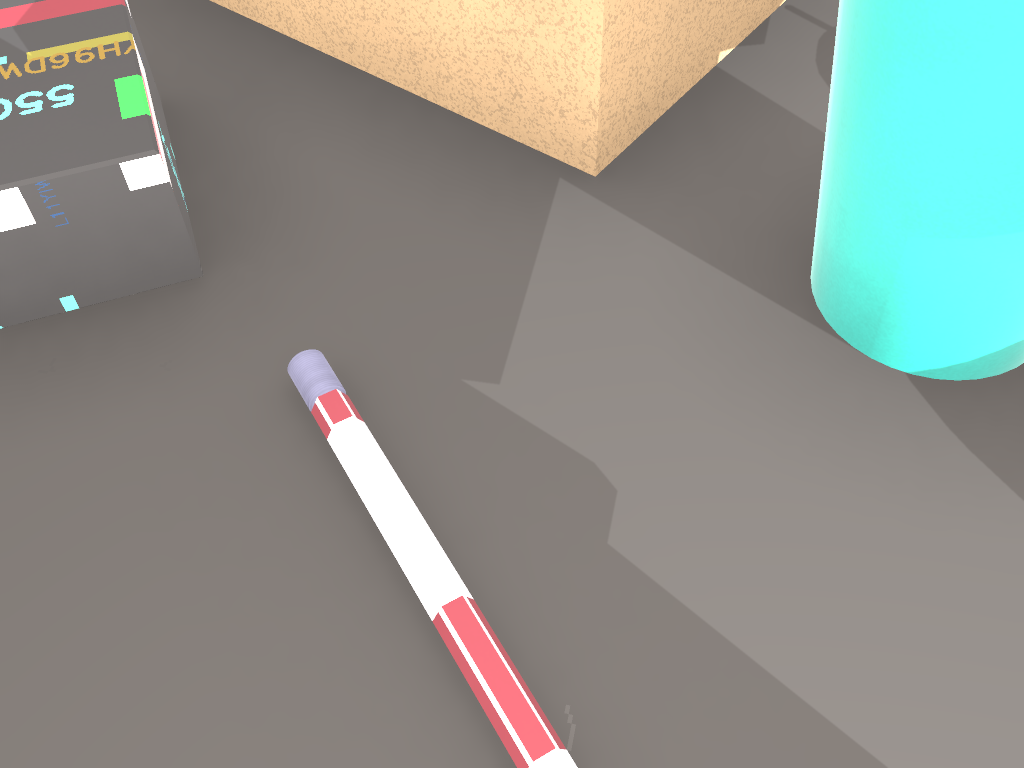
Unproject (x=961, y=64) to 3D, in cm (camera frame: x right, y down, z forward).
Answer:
(6.9, -4.9, 15.8)

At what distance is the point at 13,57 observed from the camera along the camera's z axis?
23.7cm

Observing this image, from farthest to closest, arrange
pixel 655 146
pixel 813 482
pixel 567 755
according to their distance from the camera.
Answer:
pixel 655 146
pixel 813 482
pixel 567 755

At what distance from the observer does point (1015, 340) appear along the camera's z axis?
8.13 inches

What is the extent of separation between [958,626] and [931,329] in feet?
0.194

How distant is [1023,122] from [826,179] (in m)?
0.052

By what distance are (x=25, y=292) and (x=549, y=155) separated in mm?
131

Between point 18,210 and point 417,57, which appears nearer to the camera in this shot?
point 18,210

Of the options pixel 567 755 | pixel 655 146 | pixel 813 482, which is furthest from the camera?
pixel 655 146

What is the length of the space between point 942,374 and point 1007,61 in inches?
3.17

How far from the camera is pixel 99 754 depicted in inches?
6.75

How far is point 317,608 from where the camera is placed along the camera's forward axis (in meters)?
0.187

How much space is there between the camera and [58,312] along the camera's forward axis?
23.5cm

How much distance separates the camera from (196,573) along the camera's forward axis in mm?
193

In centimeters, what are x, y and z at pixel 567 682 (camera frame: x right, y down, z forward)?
(1.0, 5.2, 17.7)

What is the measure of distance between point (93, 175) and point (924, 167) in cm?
16.3

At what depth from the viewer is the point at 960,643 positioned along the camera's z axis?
0.180 meters

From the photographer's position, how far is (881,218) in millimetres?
193

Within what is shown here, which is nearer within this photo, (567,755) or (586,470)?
(567,755)

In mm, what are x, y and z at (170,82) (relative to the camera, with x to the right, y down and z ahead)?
(-98, -87, 294)

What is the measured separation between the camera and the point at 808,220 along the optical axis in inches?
9.87

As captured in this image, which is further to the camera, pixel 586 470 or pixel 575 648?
pixel 586 470

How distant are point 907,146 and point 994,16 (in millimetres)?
30
